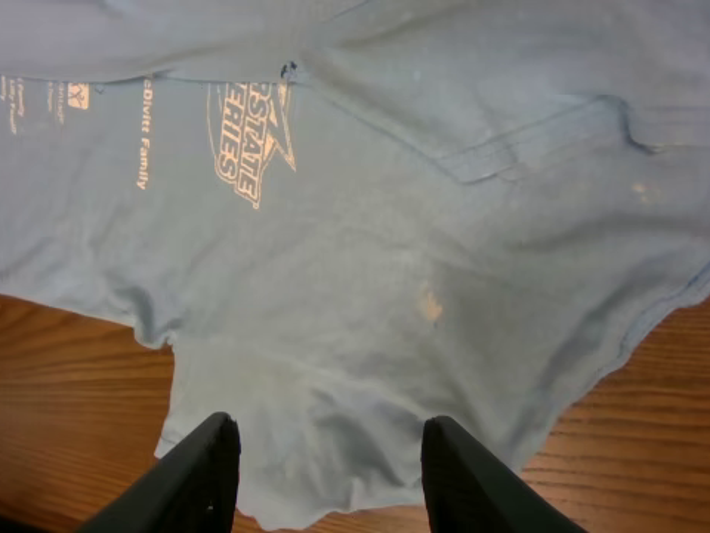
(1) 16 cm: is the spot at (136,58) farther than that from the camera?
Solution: yes
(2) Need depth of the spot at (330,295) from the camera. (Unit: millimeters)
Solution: Close to 283 mm.
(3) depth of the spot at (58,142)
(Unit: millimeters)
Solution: The spot at (58,142) sits about 329 mm away.
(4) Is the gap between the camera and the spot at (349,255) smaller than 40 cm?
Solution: yes
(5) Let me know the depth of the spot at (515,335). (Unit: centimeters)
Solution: The camera is 25.4 cm from the spot at (515,335).
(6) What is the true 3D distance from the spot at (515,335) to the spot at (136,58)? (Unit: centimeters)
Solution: I get 28.3 cm.
